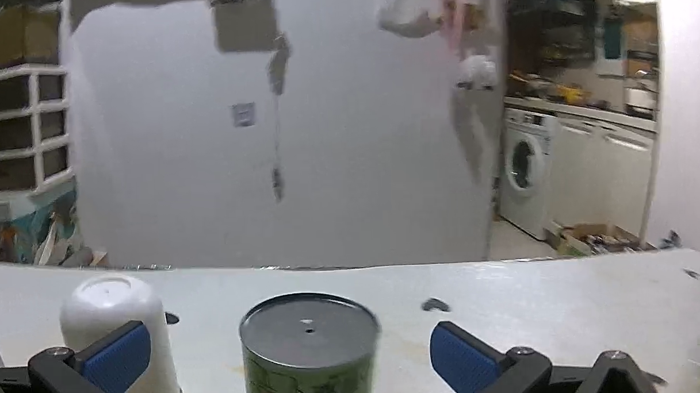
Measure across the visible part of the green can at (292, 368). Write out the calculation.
Real size ≈ 6.3 cm
Edges: (245, 368), (372, 368)
Apparent size = 372 − 245 = 127 px
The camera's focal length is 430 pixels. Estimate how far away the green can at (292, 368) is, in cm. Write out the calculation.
Depth = focal length × real size / apparent size = 430 × 6.3 / 127 = 21.3 cm
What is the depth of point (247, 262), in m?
1.12
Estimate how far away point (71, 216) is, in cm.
102.9
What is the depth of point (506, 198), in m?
2.81
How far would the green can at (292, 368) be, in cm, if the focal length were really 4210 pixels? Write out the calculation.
Depth = focal length × real size / apparent size = 4210 × 6.3 / 127 = 208.8 cm
